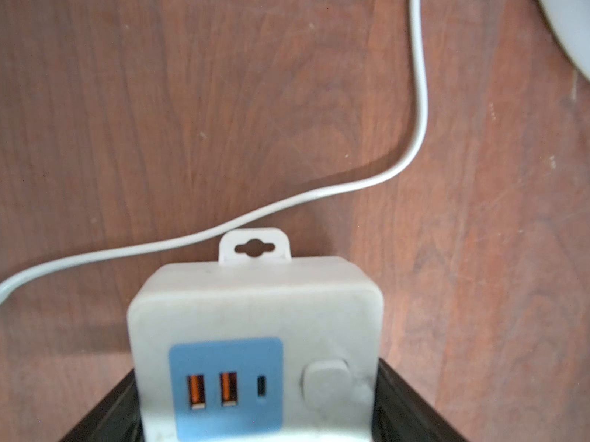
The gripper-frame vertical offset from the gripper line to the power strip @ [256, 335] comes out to 3.0cm up.
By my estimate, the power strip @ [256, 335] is 7.0cm from the camera.
